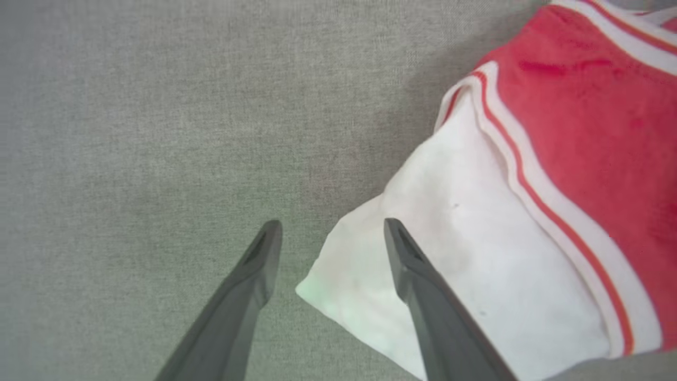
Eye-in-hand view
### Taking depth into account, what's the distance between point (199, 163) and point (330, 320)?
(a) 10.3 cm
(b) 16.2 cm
a

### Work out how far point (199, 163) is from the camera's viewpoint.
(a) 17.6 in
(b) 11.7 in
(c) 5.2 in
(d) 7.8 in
c

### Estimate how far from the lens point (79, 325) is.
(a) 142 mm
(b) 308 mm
a

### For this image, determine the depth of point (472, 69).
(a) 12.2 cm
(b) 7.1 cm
a

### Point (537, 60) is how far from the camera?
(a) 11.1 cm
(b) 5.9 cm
a

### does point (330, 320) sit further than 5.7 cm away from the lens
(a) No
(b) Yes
b

